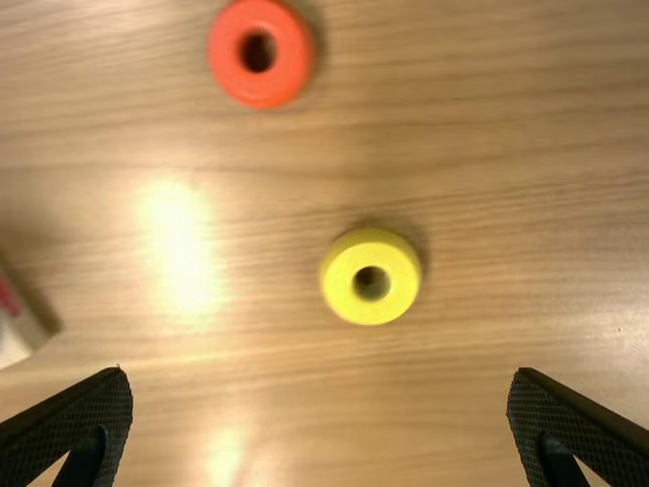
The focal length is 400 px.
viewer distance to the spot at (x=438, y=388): 23 centimeters
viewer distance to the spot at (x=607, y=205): 19 centimeters
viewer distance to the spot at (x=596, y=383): 22 centimeters
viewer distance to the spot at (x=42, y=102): 19 centimeters
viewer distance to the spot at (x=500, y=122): 18 centimeters
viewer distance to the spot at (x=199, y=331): 22 centimeters
